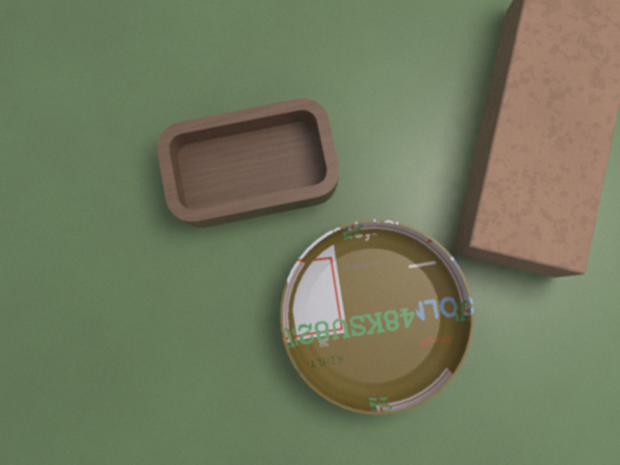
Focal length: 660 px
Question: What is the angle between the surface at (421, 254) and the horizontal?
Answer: 44°.

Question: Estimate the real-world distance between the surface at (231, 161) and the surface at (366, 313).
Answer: 0.107 metres.

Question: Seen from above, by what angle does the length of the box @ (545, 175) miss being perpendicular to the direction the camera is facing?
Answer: 76°.

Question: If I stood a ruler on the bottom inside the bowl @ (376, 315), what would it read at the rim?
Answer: 0.020 metres.

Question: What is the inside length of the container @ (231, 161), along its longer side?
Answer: 0.075 metres.

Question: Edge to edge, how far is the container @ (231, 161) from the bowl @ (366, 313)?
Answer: 0.017 metres.

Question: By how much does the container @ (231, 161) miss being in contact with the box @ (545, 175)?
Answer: 0.067 metres.

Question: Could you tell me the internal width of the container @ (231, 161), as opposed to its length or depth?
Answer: 0.039 metres.

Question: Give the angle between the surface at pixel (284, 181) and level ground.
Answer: 0°.

